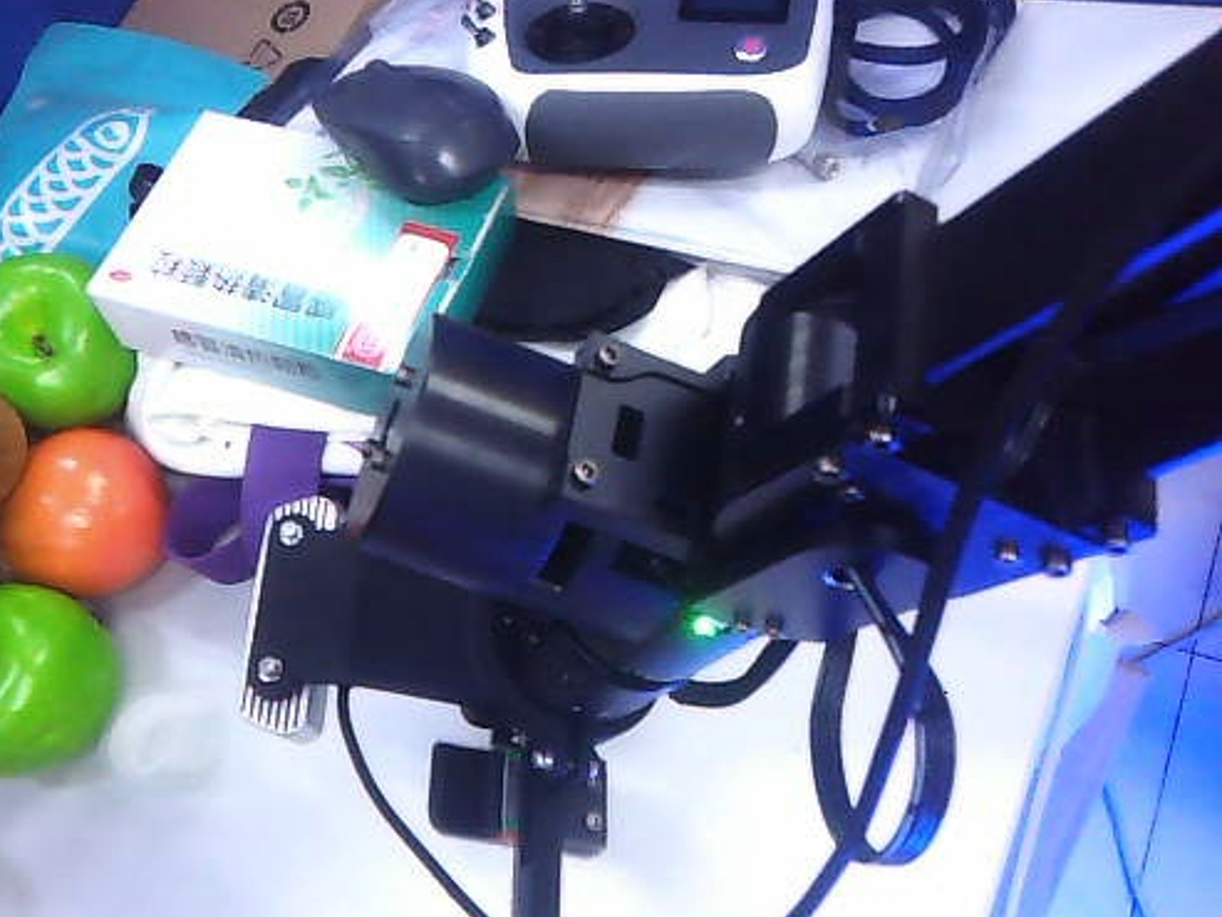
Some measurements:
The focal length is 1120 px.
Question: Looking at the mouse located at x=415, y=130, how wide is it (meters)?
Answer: Probably around 0.055m.

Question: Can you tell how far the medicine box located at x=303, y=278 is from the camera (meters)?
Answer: Around 0.447m.

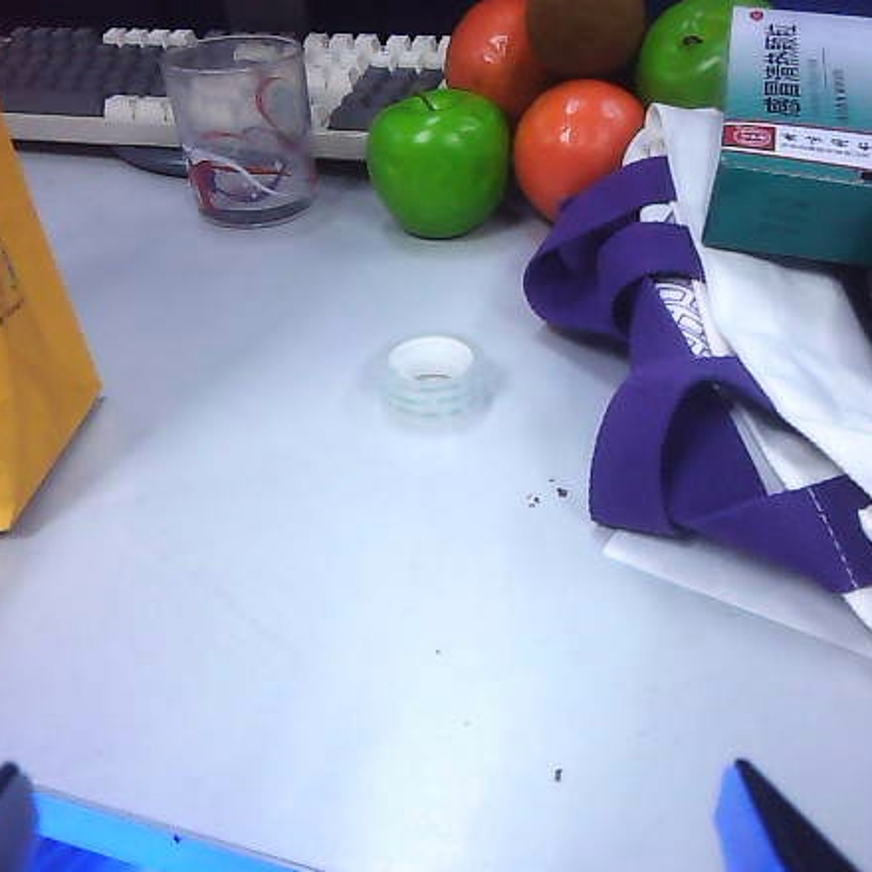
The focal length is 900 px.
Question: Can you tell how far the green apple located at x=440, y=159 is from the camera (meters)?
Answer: Around 0.471m.

